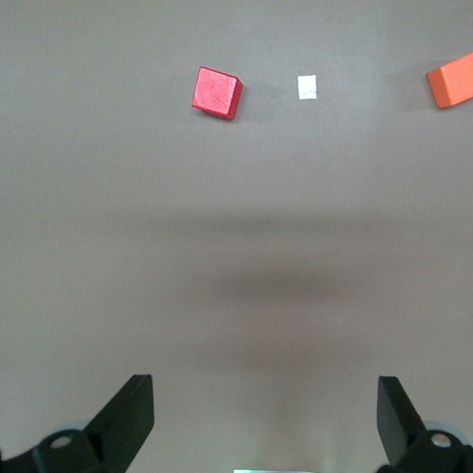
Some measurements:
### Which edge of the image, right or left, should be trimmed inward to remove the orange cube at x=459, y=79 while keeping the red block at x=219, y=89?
right

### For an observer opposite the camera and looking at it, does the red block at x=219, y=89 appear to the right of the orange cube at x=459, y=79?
yes

